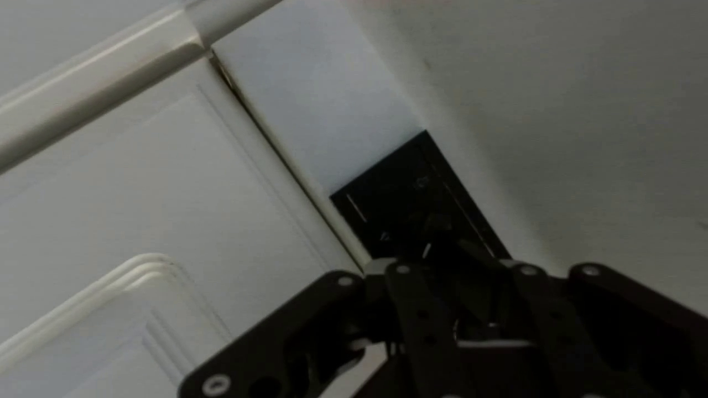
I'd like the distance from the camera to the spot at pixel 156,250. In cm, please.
16.4 cm.
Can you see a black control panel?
Yes.
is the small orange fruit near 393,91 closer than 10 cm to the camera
I can't tell, because I don't see any small orange fruit.
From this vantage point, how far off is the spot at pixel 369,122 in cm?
17.1 cm.
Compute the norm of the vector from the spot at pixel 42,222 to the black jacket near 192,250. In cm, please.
I can't see the black jacket here.
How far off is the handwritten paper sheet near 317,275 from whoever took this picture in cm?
I don't see the handwritten paper sheet anywhere in the frame.
